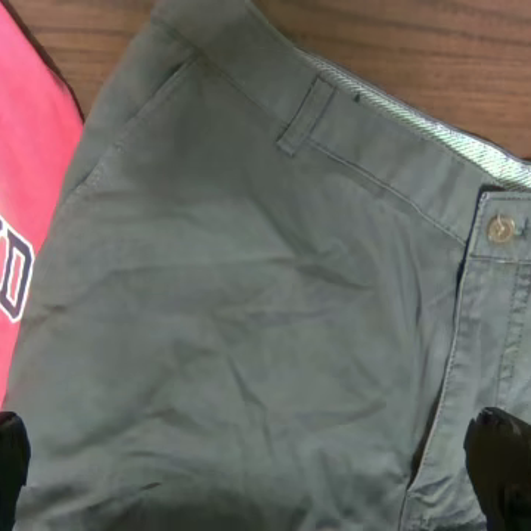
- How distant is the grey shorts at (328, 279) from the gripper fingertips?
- approx 18.5 cm
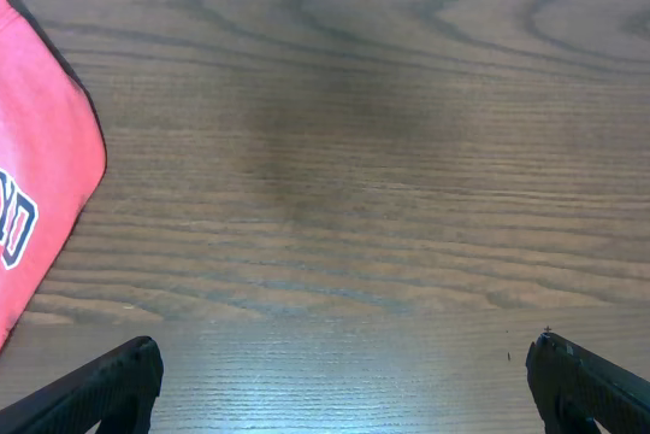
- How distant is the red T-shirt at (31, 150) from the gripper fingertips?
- approx 28.7 cm
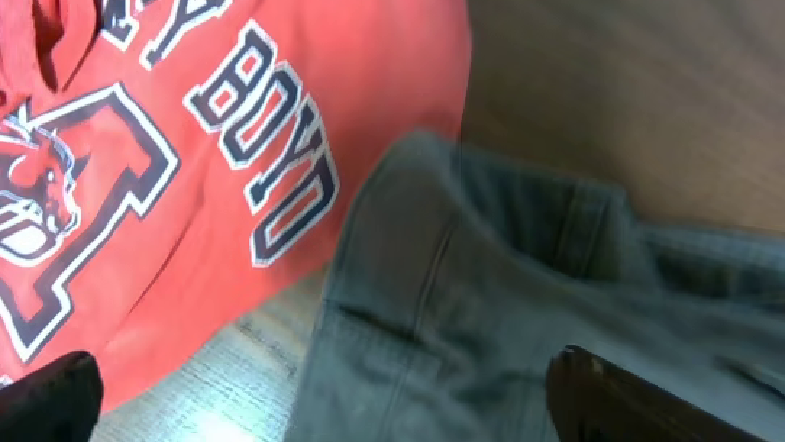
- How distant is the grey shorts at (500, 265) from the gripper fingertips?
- approx 12.6 cm
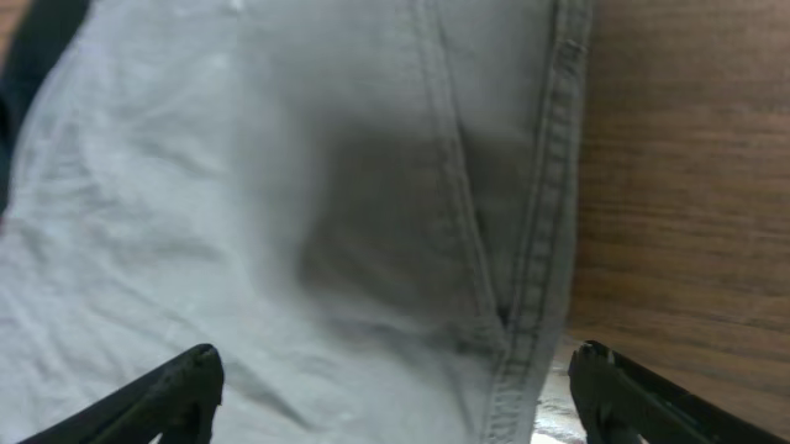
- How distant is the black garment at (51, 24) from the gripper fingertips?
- approx 26.6 cm
